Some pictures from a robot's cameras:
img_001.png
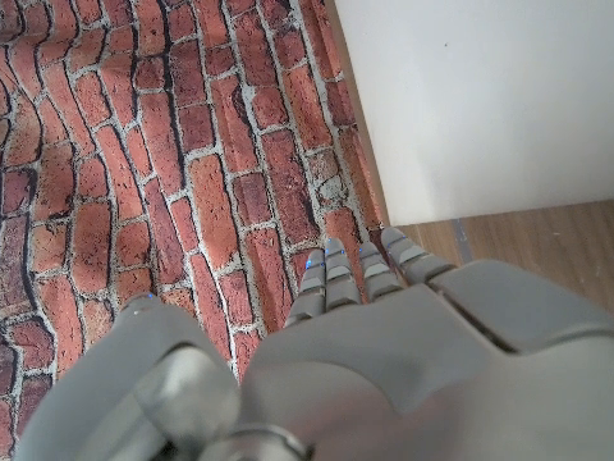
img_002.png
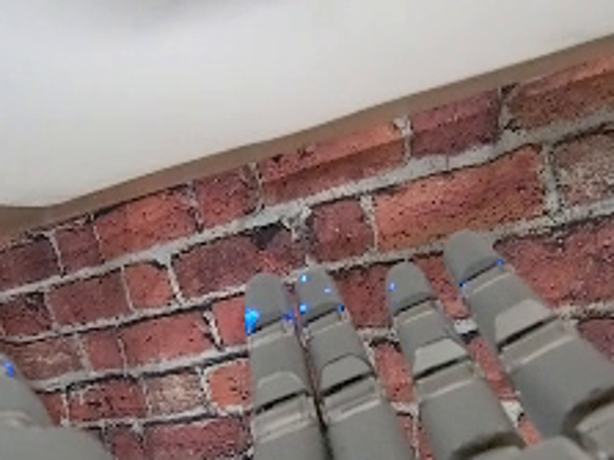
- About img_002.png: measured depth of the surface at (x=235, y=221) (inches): 29.5
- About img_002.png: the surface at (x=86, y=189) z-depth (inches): 22.8
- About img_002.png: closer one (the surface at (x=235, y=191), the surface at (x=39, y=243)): surface at (x=235, y=191)
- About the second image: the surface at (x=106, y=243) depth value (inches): 34.6
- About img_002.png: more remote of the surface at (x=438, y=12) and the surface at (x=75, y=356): surface at (x=75, y=356)
